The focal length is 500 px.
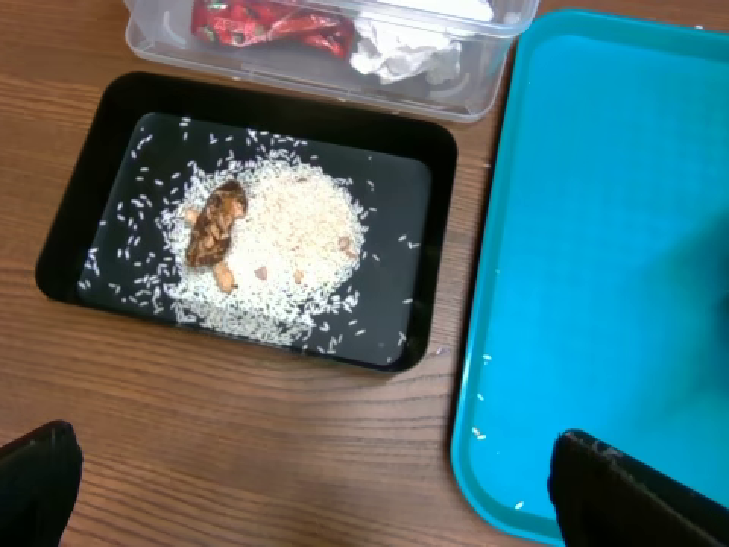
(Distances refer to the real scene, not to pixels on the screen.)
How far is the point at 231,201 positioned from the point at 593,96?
0.31 metres

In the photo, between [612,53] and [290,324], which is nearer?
[290,324]

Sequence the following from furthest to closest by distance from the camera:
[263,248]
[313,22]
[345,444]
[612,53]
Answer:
[612,53] > [313,22] > [263,248] > [345,444]

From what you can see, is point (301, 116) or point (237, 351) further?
point (301, 116)

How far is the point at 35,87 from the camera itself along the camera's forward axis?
1.303 feet

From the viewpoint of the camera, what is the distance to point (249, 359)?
13.60 inches

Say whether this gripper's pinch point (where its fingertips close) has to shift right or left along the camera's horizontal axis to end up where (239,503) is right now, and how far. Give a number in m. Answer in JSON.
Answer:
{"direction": "left", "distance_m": 0.073}

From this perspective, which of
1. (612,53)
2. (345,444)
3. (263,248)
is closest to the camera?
(345,444)

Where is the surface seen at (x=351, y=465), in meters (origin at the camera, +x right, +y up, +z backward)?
(-0.009, -0.129, -0.331)

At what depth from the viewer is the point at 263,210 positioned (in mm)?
374

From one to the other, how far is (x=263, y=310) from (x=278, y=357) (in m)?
0.04

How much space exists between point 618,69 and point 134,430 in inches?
18.76

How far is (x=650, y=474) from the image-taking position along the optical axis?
7.8cm

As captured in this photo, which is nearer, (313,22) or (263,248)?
(263,248)

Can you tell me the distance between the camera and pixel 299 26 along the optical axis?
0.40m

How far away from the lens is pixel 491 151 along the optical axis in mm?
405

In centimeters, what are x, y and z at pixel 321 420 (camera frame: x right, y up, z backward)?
(-3.0, -10.1, -33.7)

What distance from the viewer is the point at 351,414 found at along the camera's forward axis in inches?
13.39

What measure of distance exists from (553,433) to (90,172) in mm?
380

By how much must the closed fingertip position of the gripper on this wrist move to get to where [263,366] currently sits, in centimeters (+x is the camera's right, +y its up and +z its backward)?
(-6.2, -3.2, -25.0)

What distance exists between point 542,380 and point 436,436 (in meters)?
0.08

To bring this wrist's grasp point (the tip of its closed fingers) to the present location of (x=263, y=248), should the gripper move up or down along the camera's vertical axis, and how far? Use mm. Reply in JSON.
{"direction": "up", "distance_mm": 53}

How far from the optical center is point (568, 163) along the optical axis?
0.40 metres

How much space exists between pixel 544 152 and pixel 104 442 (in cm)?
39.3

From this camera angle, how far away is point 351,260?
0.37 m

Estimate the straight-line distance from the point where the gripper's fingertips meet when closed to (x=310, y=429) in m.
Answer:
0.25

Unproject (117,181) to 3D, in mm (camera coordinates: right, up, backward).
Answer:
(-196, 73, -375)
